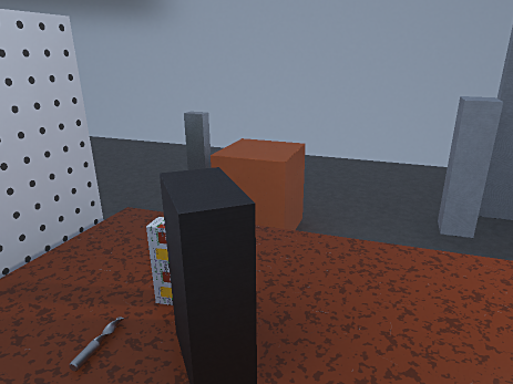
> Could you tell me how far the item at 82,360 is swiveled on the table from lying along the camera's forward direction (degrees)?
17
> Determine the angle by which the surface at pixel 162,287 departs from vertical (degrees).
0
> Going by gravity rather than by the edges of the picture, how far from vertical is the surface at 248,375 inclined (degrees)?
0
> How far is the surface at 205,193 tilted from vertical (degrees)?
90
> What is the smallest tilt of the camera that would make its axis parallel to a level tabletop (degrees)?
20
